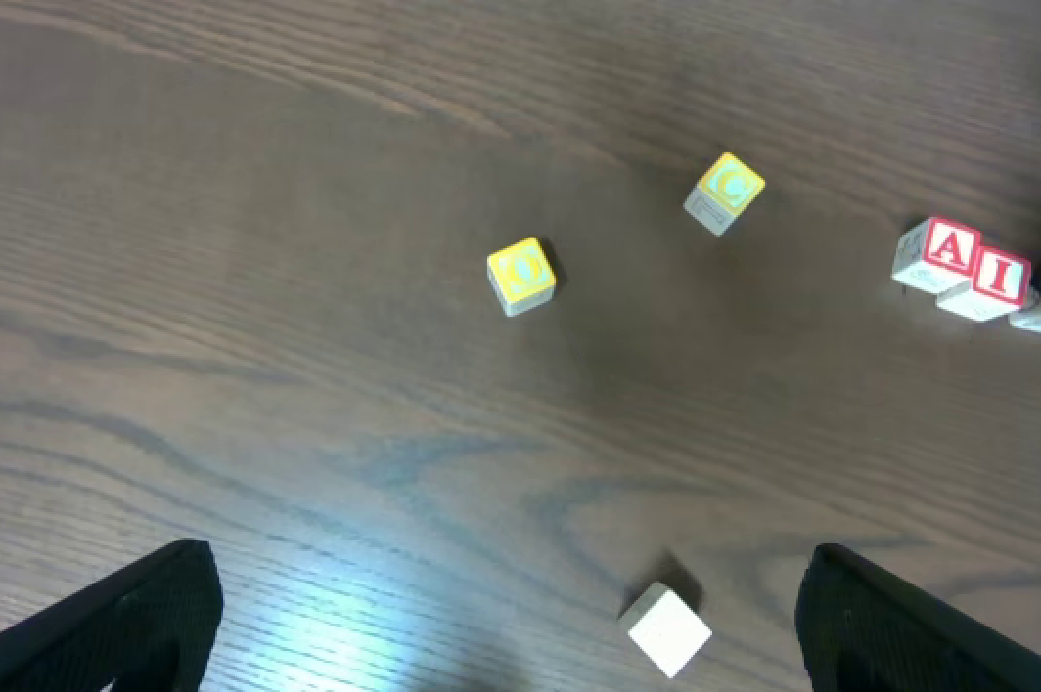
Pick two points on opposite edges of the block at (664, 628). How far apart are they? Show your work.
Real size ≈ 3.0 cm
Edge pixels: (643, 650), (686, 607)
Size in pixels = √((686 − 643)² + (650 − 607)²) = 61 px
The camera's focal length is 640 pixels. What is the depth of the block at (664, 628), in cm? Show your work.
Depth = focal length × real size / size in pixels = 640 × 3.0 / 61 = 31.5 cm
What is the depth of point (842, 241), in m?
0.39
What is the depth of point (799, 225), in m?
0.39
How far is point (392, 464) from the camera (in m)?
0.35
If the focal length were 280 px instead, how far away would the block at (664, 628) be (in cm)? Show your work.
Depth = focal length × real size / size in pixels = 280 × 3.0 / 61 = 13.8 cm
